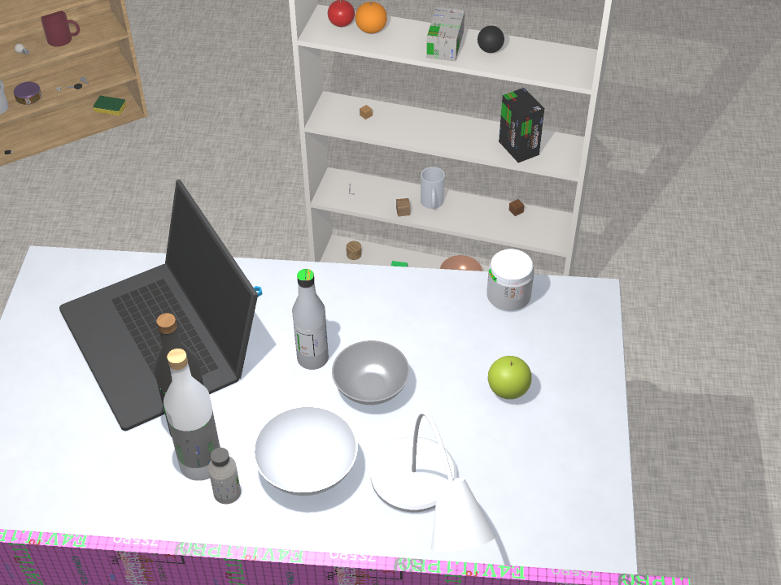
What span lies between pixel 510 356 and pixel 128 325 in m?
0.739

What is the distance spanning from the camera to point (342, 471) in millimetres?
2039

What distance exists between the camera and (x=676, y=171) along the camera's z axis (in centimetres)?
391.0

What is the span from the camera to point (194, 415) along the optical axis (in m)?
1.920

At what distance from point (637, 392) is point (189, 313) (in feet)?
4.910

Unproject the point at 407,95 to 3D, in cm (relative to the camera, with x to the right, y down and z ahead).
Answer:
(5.9, -70.1, 418.6)

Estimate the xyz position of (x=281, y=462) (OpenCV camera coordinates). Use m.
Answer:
(-0.191, 0.300, 2.073)

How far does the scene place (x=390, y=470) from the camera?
2.047m

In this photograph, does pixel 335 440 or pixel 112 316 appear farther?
pixel 112 316

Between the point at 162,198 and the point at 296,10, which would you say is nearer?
the point at 296,10

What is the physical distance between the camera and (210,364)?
2.213 metres

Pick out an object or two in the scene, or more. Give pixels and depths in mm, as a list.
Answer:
- bottle (189, 418): 1921 mm
- laptop (179, 290): 2339 mm

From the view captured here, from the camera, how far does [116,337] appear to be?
2259 millimetres

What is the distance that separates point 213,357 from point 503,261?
585 millimetres

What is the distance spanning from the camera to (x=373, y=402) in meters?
2.112

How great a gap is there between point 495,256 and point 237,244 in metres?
1.573

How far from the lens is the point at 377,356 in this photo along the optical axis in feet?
7.256

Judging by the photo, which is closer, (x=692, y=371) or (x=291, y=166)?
(x=692, y=371)
